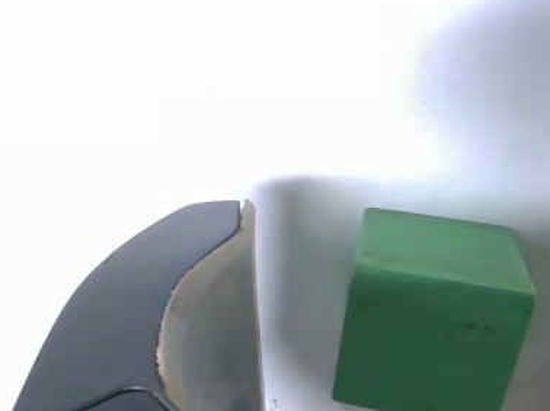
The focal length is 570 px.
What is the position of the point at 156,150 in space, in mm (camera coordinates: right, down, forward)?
(-37, -17, 176)

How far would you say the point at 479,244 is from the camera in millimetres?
143

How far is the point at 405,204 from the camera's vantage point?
165 mm

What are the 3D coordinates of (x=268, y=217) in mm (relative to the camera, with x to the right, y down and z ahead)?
(-2, 4, 176)

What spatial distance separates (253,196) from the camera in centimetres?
17.5

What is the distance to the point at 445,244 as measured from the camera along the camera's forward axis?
0.141 m

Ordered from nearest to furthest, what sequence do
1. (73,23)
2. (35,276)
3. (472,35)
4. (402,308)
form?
(402,308), (472,35), (73,23), (35,276)

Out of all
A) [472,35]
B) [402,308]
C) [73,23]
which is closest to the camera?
[402,308]

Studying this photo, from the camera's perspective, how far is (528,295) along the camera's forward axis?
0.120 meters

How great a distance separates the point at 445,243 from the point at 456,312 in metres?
0.024

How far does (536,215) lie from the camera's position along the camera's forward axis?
15.9 centimetres

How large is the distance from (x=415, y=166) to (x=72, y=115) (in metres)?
0.105

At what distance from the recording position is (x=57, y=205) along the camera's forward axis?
191 mm

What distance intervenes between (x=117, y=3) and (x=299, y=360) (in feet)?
0.410

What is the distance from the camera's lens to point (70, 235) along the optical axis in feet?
0.636

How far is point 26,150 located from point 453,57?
13.3 centimetres

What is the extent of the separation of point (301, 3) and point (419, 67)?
0.114ft

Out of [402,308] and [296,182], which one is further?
[296,182]

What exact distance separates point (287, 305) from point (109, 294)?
0.104 metres

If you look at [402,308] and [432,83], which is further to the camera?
[432,83]

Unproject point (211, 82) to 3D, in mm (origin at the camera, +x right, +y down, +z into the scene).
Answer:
(-18, -35, 165)

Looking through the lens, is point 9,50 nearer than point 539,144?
No

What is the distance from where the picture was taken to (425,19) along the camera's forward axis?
149 mm
